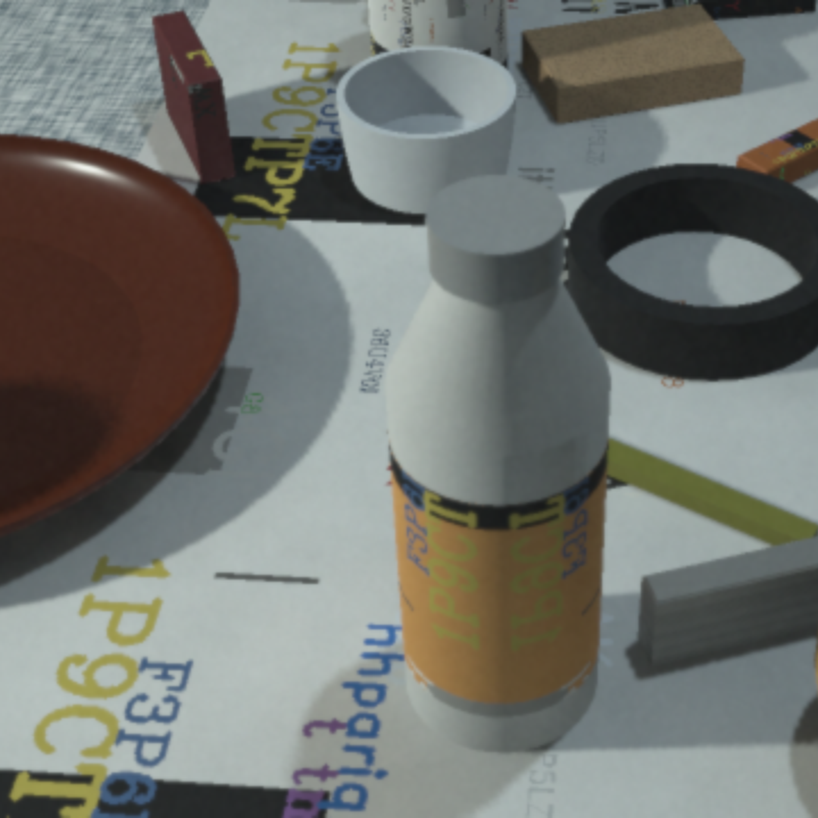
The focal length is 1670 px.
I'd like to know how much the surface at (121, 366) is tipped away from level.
~0°

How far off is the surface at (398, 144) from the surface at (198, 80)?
~8.0 cm

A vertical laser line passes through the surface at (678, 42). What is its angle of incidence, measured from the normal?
~0°

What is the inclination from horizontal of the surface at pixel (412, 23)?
~90°

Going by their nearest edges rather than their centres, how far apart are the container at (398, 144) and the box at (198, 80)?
~4.1 cm

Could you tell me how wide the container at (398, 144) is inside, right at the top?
~6.2 cm

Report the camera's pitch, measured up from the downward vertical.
~49°

